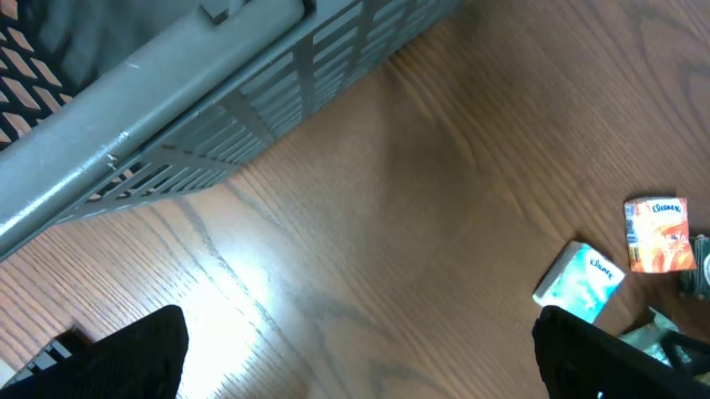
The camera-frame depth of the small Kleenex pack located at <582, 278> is 347 mm.
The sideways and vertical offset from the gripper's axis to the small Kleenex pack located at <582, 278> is 218 mm to the right and 149 mm down.
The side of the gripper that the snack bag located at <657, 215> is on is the right.
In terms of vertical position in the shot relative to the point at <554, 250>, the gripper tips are further down.
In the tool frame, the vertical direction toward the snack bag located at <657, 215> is down.
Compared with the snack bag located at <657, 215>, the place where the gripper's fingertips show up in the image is lower.
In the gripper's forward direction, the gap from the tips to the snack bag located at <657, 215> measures 241 mm.
